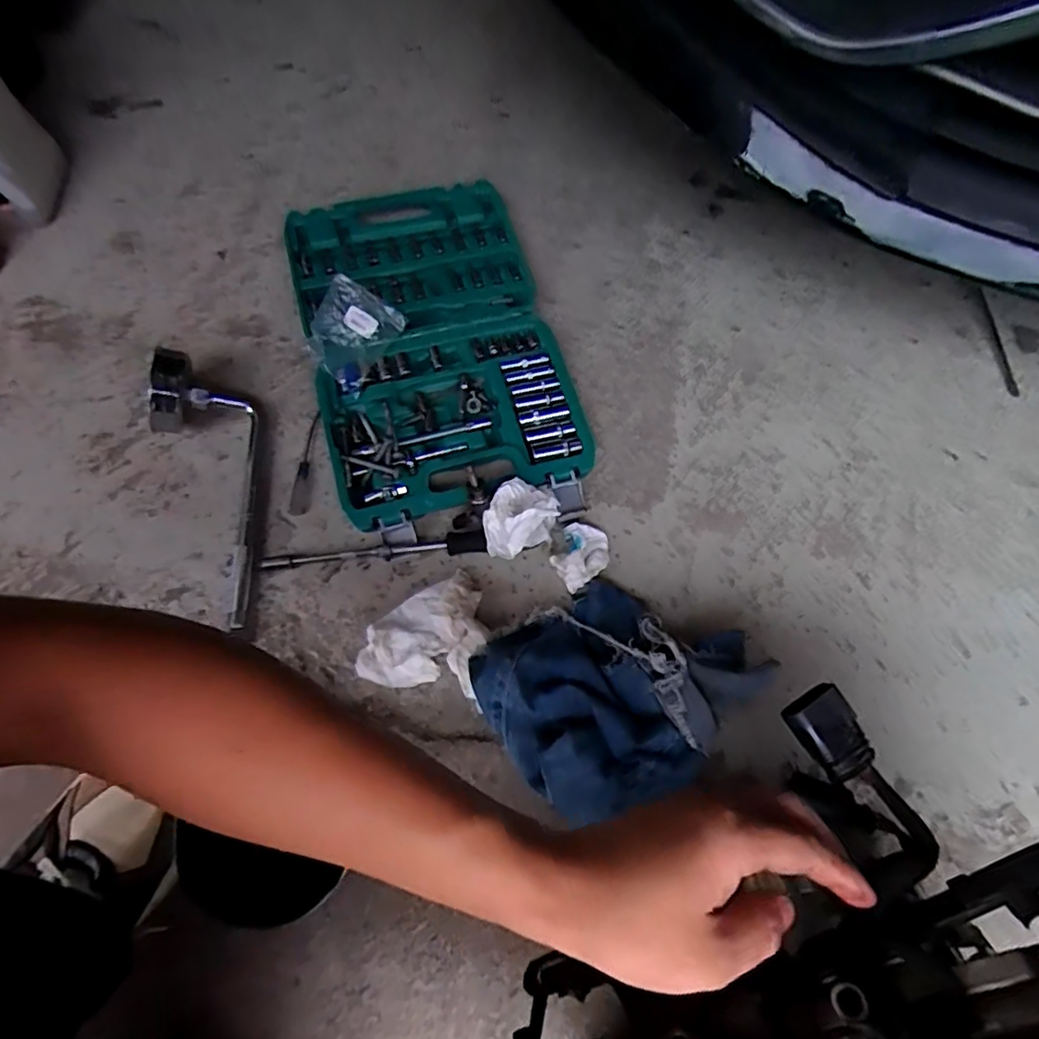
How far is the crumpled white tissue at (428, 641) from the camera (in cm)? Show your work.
Edges: (459, 569), (434, 682)
True size across the line of sight: about 10.2 cm
Size in pixels = sqrt((459 - 434)^2 + (682 - 569)^2) = 116 px
Focal length: about 570 px
Depth = focal length * true size / size in pixels = 570 * 10.2 / 116 = 50.1 cm
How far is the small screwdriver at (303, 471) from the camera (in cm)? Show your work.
Edges: (318, 411), (295, 516)
True size across the line of sight: about 10.6 cm
Size in pixels = sqrt((318 - 295)^2 + (516 - 411)^2) = 107 px
Depth = focal length * true size / size in pixels = 570 * 10.6 / 107 = 56.5 cm
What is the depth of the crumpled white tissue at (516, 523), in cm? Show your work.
Edges: (514, 478), (513, 558)
True size across the line of sight: about 7.2 cm
Size in pixels = sqrt((514 - 513)^2 + (558 - 478)^2) = 80 px
Depth = focal length * true size / size in pixels = 570 * 7.2 / 80 = 51.3 cm
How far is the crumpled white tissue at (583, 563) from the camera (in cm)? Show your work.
Edges: (556, 573), (605, 533)
True size across the line of sight: about 5.8 cm
Size in pixels = sqrt((605 - 556)^2 + (573 - 533)^2) = 63 px
Depth = focal length * true size / size in pixels = 570 * 5.8 / 63 = 52.5 cm
